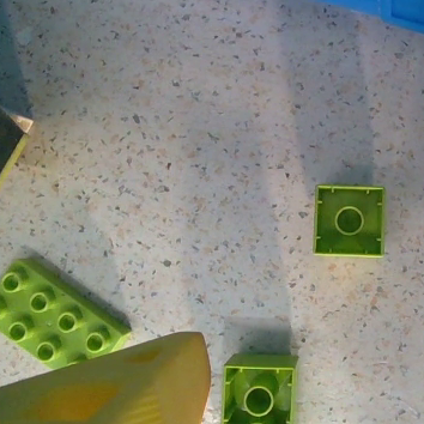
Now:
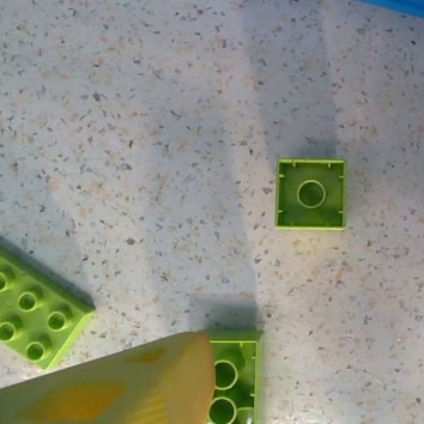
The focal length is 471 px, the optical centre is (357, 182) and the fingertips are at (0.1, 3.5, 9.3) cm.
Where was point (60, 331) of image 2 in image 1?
[98, 352]
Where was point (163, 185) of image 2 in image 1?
[200, 207]
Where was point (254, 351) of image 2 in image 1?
[290, 378]
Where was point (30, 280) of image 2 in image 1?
[69, 300]
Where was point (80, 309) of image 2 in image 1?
[117, 330]
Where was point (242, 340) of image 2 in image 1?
[279, 367]
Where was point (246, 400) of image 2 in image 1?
out of view
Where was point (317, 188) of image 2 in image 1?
[355, 214]
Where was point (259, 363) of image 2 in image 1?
[294, 389]
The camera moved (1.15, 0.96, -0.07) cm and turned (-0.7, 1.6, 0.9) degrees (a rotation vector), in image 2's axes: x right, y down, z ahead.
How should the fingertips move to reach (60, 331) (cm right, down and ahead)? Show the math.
Match in image 1: (98, 352)
Lens distortion: small
With the camera's turn undone = (98, 352) rotated by (0.7, -1.6, -0.9) degrees = (85, 352)
Shift in x = 85 − 60 = 25 px
Pixels from centre = 85 − 357 = -272 px
Depth = (focal length × move right − pixels from centre × move ahead) / shift = (471 × 1.15 − (-272) × (-0.07)) / 25 = (541.65 − 19.04) / 25 = 522.61 / 25 = 20.9 cm
Right of the camera ≈ -13.4 cm
Down from the camera ≈ 6.7 cm
Offset = (right, down, depth) − fingertips = (-13.4, 6.7, 20.9) − (0.1, 3.5, 9.3) = (-13.5, 3.2, 11.6) cm
Between the fingers? no
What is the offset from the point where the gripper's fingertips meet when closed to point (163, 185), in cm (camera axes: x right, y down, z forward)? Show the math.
Match in image 1: (200, 207)
Lens distortion: small
With the camera's turn undone = (200, 207) rotated by (0.7, -1.6, -0.9) degrees = (186, 204)
Shift in x = 186 − 163 = 23 px
Pixels from centre = 186 − 357 = -171 px
Depth = (focal length × move right − pixels from centre × move ahead) / shift = (471 × 1.15 − (-171) × (-0.07)) / 23 = (541.65 − 11.97) / 23 = 529.68 / 23 = 23.0 cm
Right of the camera = (x − centre x) × depth / focal length = (163 − 357) × 23.0 / 471 = -9.5 cm
Down from the camera = (y − centre y) × depth / focal length = (185 − 182) × 23.0 / 471 = 0.1 cm
Offset = (right, down, depth) − fingertips = (-9.5, 0.1, 23.0) − (0.1, 3.5, 9.3) = (-9.6, -3.4, 13.7) cm
Between the fingers? no
